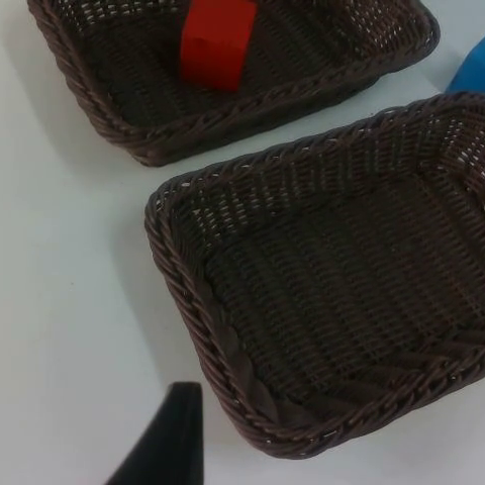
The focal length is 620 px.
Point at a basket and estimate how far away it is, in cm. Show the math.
Location: (343, 267)
Endpoints: (322, 134), (408, 410)
Apparent span = sqrt((408 - 322)^2 + (410 - 134)^2) = 289 px
True span: about 19.6 cm
Distance = focal length * true span / apparent span = 620 * 19.6 / 289 = 42.0 cm
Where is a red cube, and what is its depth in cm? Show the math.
Location: (217, 29)
Endpoints: (183, 32), (247, 48)
Apparent span = sqrt((247 - 183)^2 + (48 - 32)^2) = 66 px
True span: about 4.9 cm
Distance = focal length * true span / apparent span = 620 * 4.9 / 66 = 46.0 cm
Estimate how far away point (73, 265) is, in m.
0.443
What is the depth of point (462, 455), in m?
0.404
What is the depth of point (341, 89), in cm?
48.4
